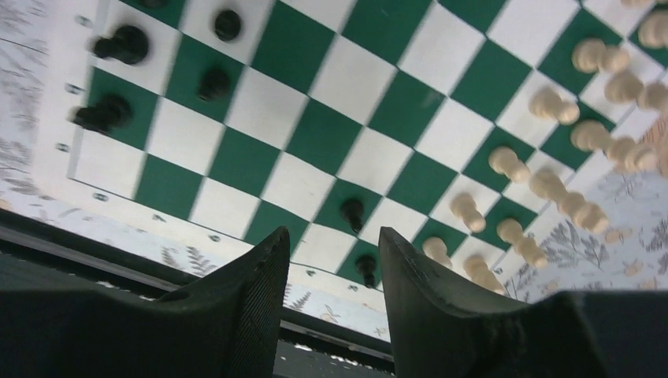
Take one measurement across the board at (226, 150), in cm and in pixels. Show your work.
Real size: about 34.2 cm
Edges: (35, 150), (581, 150)
Size in the image = 581 - 35 = 546 px
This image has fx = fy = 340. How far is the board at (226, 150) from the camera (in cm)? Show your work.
Distance = focal length * real size / size in the image = 340 * 34.2 / 546 = 21.3 cm
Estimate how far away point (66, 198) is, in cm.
21.5
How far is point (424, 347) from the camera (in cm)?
7.4
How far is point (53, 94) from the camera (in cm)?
18.6
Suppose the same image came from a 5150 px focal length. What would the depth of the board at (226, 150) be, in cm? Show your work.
Distance = focal length * real size / size in the image = 5150 * 34.2 / 546 = 322.6 cm
